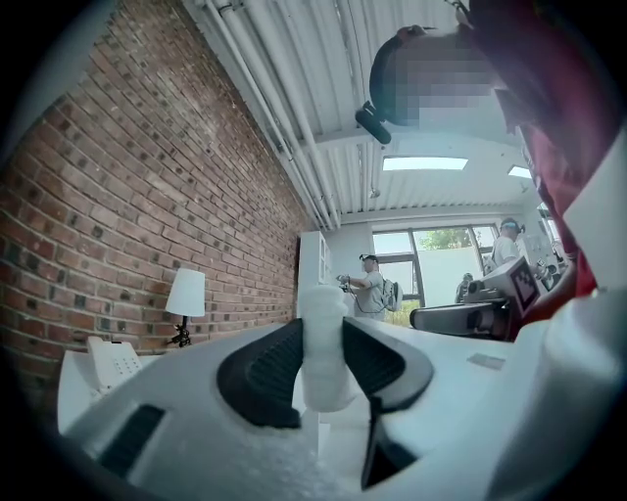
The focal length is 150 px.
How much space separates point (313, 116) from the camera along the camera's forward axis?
1385mm

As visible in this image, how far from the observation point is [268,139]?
1349 millimetres

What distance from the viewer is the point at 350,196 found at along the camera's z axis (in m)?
2.710

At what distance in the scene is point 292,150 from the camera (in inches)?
57.61

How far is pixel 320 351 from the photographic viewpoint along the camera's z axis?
9.5 centimetres

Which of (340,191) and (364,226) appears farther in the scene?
(364,226)

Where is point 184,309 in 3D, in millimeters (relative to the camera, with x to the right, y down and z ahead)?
(-475, 218, 412)

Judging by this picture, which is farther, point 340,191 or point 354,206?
point 354,206

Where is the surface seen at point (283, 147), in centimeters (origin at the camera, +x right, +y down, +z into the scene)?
(-34.1, -108.8, 136.9)

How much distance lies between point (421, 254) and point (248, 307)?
11.041 feet

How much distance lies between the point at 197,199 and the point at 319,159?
1.386m

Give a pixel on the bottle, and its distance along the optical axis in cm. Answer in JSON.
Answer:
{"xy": [323, 342], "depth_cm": 9.6}

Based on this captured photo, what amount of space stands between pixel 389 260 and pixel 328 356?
3.287 meters

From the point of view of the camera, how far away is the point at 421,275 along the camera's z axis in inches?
105.58

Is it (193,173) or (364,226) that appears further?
(364,226)

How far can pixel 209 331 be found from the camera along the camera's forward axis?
2.108 ft

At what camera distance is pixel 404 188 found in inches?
93.34

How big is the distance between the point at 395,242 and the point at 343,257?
1.263m
